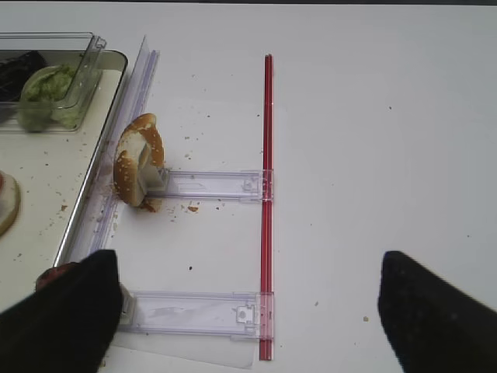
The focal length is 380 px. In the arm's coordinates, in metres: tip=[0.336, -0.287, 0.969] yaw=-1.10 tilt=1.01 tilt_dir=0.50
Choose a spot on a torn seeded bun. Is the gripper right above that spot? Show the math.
Torn seeded bun: at (137, 171)
Spot straight below the gripper: below the picture
Gap right in the picture ≈ -0.107 m
Gap up in the picture ≈ 0.159 m
Picture right, in the arm's axes = (cos(yaw), sin(yaw)) = (cos(-1.10), sin(-1.10)) = (0.454, -0.891)
Picture up, in the arm's axes = (-sin(yaw), cos(yaw)) = (0.891, 0.454)
Move = gap right · picture right + gap up · picture up = -0.107 · (0.454, -0.891) + 0.159 · (0.891, 0.454) = (0.093, 0.168) m
Goal = tip + move = (0.336, -0.287) + (0.093, 0.168) = (0.429, -0.119) m
Length of the move = √(0.093² + 0.168²) = 0.192 m
Lined up (within 0.02 m)? 0.192 ≥ 0.02, so no
